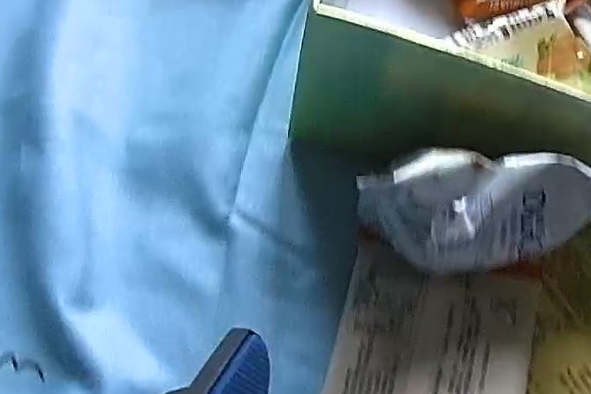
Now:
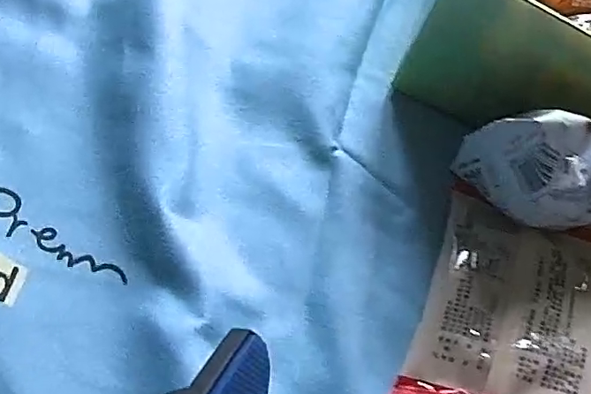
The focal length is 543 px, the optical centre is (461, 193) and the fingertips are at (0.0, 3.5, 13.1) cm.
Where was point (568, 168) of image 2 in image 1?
[453, 217]
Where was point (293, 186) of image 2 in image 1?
[190, 263]
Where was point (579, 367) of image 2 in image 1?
out of view
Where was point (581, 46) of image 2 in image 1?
[475, 72]
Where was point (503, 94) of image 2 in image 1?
[410, 127]
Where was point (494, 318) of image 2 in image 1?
[396, 381]
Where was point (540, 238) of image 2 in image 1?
[450, 284]
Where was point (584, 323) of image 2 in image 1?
[502, 374]
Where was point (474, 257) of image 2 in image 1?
[374, 317]
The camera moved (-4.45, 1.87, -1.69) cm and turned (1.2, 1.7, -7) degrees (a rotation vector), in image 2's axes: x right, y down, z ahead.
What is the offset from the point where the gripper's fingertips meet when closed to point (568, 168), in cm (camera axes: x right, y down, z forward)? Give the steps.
In image 1: (453, 217)
Lens distortion: small
Without the rotation = (453, 217) rotated by (-1.2, -1.7, 7) degrees = (433, 226)
Disparity in x = 433 - 568 = -135 px
Pixels from centre = 433 - 461 = -28 px
Depth = (focal length * move right - pixels from centre * move ahead) / disparity = (543 * (-4.45) - (-28) * (-1.69)) / (-135) = (-2416.35 - 47.32) / (-135) = -2463.67 / (-135) = 18.2 cm
Right of the camera = (x - centre x) * depth / focal length = (568 - 461) * 18.2 / 543 = 3.6 cm
Down from the camera = (y - centre y) * depth / focal length = (168 - 193) * 18.2 / 543 = -0.8 cm
From the fingertips = (right, down, depth) - fingertips = (3.6, -0.8, 18.2) - (0.0, 3.5, 13.1) = (3.6, -4.3, 5.1) cm
Between the fingers? no
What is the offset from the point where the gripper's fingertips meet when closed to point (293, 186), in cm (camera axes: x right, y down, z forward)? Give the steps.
In image 1: (190, 263)
Lens distortion: too large to triangulate
Depth by eye ~ 18.9 cm
Right of the camera ~ -6.0 cm
Down from the camera ~ -0.2 cm
From the fingertips = (right, down, depth) - fingertips = (-6.0, -0.2, 18.9) - (0.0, 3.5, 13.1) = (-6.0, -3.7, 5.8) cm
Between the fingers? no
